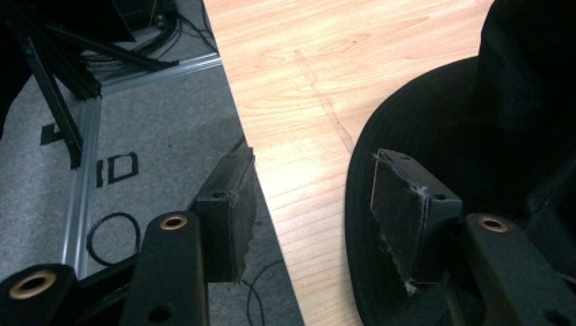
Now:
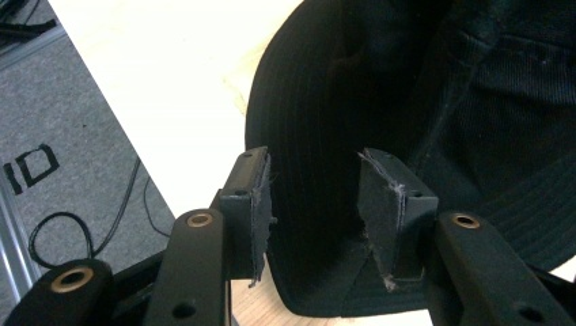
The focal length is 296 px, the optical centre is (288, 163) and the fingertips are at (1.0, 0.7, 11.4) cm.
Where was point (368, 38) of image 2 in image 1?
[500, 98]
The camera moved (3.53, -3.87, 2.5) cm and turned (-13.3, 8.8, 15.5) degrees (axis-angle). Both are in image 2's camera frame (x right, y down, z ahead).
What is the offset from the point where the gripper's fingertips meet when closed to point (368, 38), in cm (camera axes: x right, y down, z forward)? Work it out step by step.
In image 1: (500, 98)
Lens distortion: small
With the camera's turn undone = (500, 98) rotated by (13.3, -8.8, -15.5) degrees = (421, -20)
Shift in y = -20 − 38 = -58 px
Pixels from centre = -20 − 163 = -183 px
Depth = (focal length × move down − pixels from centre × move ahead) ÷ shift = (296 × (-3.87) − (-183) × 2.5) ÷ (-58) = (-1145.52 − (-457.5)) ÷ (-58) = -688.02 ÷ (-58) = 11.9 cm
Right of the camera = (x − centre x) × depth ÷ focal length = (368 − 288) × 11.9 ÷ 296 = 3.2 cm
Down from the camera = (y − centre y) × depth ÷ focal length = (38 − 163) × 11.9 ÷ 296 = -5.0 cm
Offset = (right, down, depth) − fingertips = (3.2, -5.0, 11.9) − (1.0, 0.7, 11.4) = (2.2, -5.7, 0.5) cm
Is that point where the fingertips would close? no
